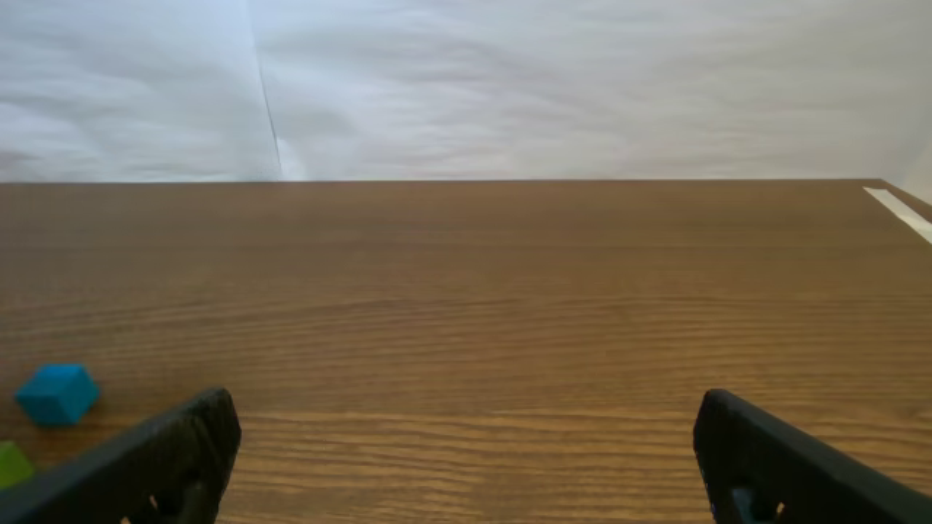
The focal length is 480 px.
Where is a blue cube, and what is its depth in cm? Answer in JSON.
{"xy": [57, 393], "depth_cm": 29.5}
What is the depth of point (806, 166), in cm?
62.8
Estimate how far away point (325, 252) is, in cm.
48.4
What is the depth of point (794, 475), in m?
0.069
